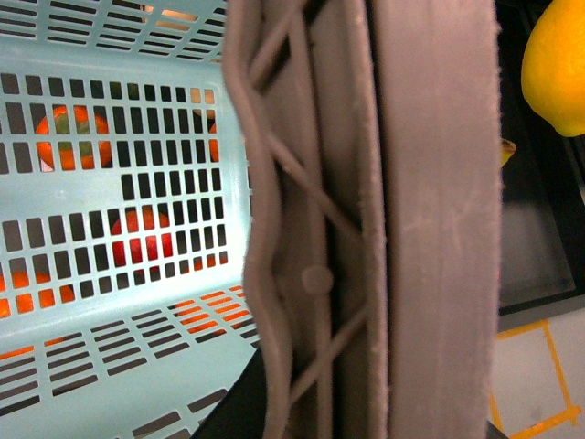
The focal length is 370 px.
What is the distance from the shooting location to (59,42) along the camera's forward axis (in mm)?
227

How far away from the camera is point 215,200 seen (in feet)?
1.076

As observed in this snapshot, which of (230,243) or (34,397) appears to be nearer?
(34,397)

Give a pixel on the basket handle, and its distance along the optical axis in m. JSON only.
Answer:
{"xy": [236, 197], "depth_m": 0.327}

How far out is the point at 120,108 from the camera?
28.4cm

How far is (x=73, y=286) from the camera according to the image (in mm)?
274

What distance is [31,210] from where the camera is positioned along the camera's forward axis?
254mm

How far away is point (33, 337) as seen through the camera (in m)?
0.255

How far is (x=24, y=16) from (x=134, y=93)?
0.093m

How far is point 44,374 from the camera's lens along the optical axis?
22.4cm

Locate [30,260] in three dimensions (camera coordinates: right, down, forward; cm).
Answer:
(-18.7, 2.6, 25.7)

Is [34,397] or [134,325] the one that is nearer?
[34,397]

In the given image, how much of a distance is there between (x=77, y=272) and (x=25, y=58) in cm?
14.9

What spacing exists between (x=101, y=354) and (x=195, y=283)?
7.8cm

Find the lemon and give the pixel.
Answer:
(557, 64)

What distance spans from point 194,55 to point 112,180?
11.4cm

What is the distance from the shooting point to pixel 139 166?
0.294 metres

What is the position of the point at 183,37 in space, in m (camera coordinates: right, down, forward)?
(-0.071, -0.121, 0.235)
